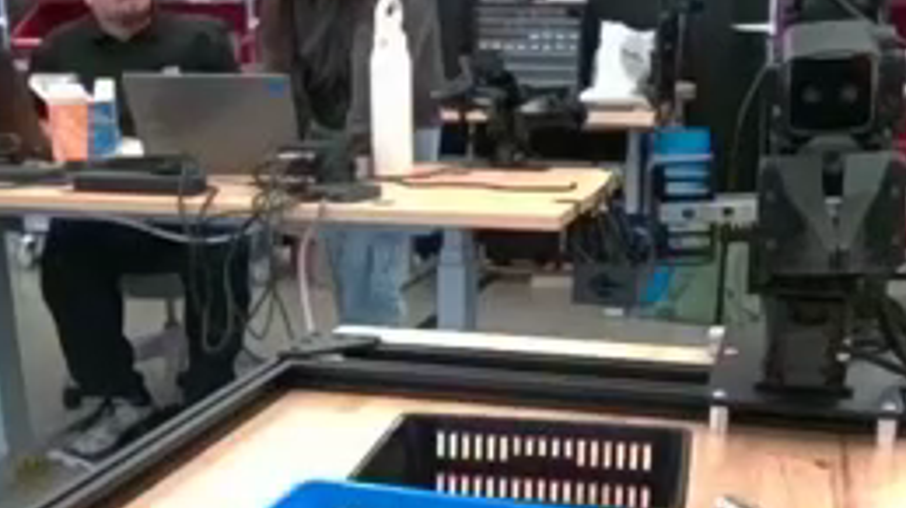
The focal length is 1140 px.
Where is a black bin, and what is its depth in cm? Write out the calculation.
Location: (603, 467)
Endpoints: (367, 454), (684, 489)
Span in the image = √((684 - 367)² + (489 - 454)²) = 319 px
Actual span ≈ 16.0 cm
Distance from the camera = focal length · actual span / span in the image = 1140 · 16.0 / 319 = 57.2 cm
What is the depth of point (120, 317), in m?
3.09
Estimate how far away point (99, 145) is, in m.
2.62
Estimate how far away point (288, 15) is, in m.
2.55
